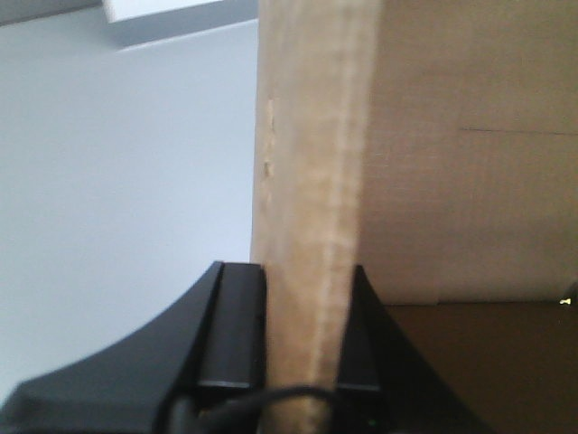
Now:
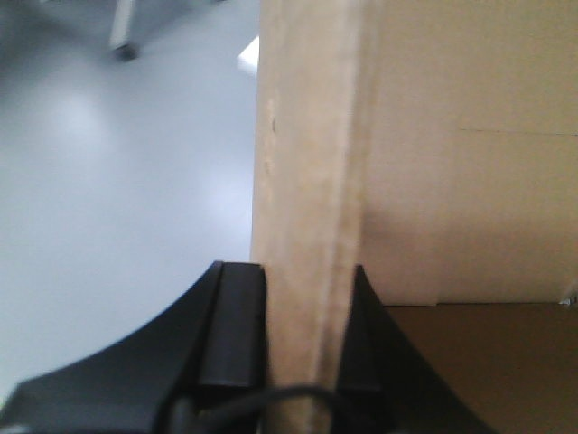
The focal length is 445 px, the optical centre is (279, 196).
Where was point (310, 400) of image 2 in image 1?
moved
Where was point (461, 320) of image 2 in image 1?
[456, 317]
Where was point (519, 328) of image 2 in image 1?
[514, 325]
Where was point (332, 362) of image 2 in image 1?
moved
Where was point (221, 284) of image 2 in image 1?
on the gripper
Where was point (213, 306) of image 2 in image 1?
on the gripper
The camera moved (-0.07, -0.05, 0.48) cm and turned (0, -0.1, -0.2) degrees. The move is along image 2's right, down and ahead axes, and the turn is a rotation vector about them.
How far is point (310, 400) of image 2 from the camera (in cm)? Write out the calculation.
Same point in image 1: it moved, so can't triangulate
Depth by eye ≈ 7.6 cm
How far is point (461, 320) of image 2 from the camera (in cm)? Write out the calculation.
Same point in image 1: (456, 317)
Lens distortion: small
Without the rotation = (456, 317) rotated by (0, 0.1, 0.2) degrees = (456, 318)
Parallax in x = 456 - 461 = -5 px, too small to triangulate
Depth by eye ≈ 32.7 cm
